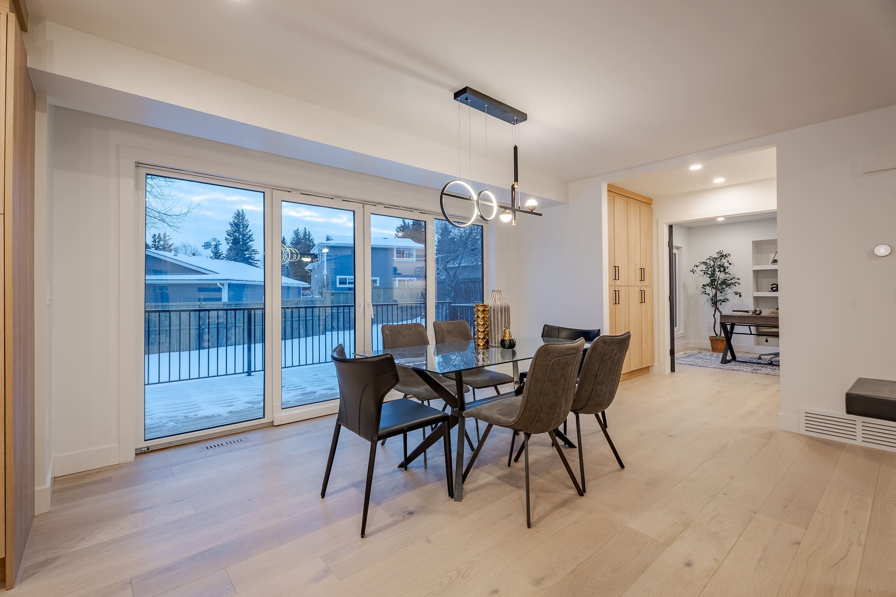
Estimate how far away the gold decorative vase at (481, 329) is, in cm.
318.6
